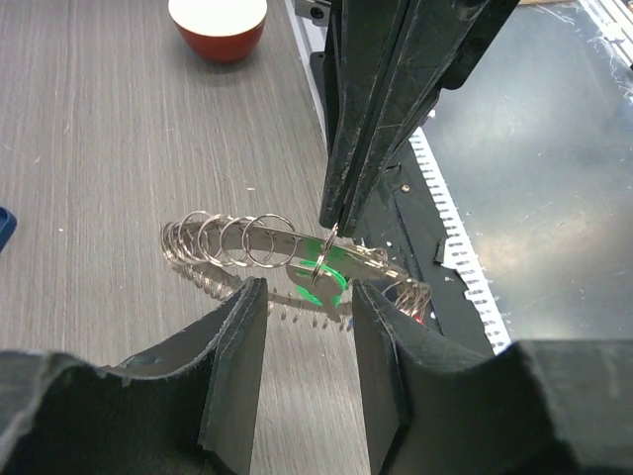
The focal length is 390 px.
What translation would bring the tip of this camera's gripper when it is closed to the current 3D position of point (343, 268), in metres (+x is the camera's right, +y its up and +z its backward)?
(0.014, 0.006, -0.014)

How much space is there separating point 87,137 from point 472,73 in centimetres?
51.0

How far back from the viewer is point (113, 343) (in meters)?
0.343

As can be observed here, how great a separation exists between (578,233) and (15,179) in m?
0.625

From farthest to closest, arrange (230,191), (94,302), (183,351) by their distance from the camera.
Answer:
(230,191) → (94,302) → (183,351)

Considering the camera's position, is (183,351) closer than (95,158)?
Yes

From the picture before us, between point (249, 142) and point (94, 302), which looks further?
point (249, 142)

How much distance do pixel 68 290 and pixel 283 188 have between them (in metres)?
0.233

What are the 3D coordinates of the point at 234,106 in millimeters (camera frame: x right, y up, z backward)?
(-102, 165, -480)

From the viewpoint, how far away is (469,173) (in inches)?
18.43

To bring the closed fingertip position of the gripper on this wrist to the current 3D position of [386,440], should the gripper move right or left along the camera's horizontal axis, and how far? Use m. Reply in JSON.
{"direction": "right", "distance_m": 0.018}

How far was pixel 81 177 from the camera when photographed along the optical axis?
1.357 ft

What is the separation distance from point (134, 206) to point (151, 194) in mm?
22

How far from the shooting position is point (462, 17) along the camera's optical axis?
10.4cm

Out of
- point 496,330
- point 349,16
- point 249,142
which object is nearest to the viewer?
point 349,16

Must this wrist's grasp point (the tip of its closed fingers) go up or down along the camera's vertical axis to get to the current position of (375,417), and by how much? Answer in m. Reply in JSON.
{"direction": "down", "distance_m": 0.026}

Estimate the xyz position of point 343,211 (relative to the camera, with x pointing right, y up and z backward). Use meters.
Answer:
(0.009, 0.010, -0.135)

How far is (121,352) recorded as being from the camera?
0.340 meters

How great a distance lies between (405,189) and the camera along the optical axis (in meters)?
0.444

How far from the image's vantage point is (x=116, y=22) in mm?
526

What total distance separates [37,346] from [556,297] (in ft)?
1.652

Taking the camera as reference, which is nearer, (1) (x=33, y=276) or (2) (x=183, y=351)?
(2) (x=183, y=351)

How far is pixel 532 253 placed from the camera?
16.82 inches

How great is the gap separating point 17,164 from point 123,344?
240 millimetres

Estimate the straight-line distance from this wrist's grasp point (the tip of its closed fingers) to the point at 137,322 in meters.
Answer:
0.266

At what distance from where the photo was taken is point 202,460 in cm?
7.1

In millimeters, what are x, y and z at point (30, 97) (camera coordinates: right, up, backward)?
(-340, 168, -454)
